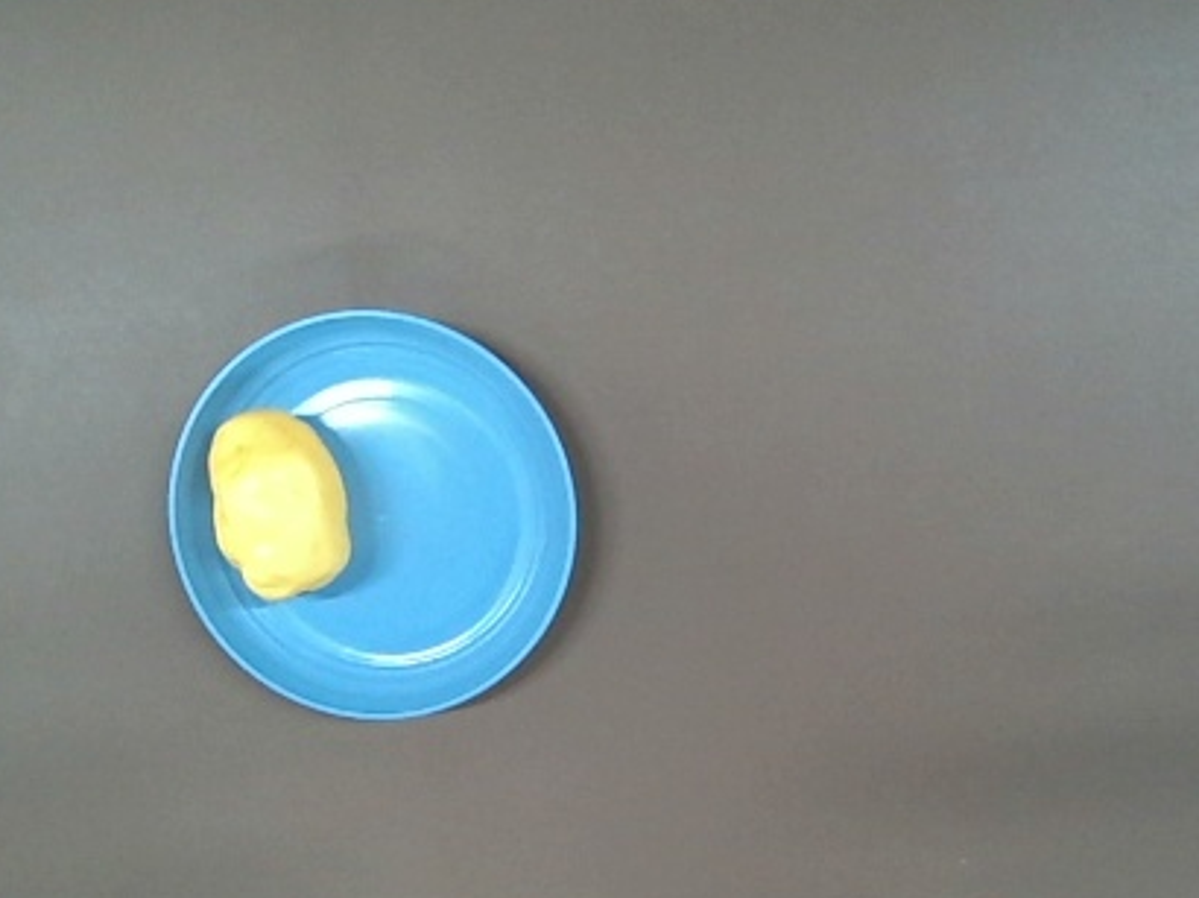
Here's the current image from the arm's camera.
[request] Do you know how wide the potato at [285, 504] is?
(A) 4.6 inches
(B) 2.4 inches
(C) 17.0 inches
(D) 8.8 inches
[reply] B
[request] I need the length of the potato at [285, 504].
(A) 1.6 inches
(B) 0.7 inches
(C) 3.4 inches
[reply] C
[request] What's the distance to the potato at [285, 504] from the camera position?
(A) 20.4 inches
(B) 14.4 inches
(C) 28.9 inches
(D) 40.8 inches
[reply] A
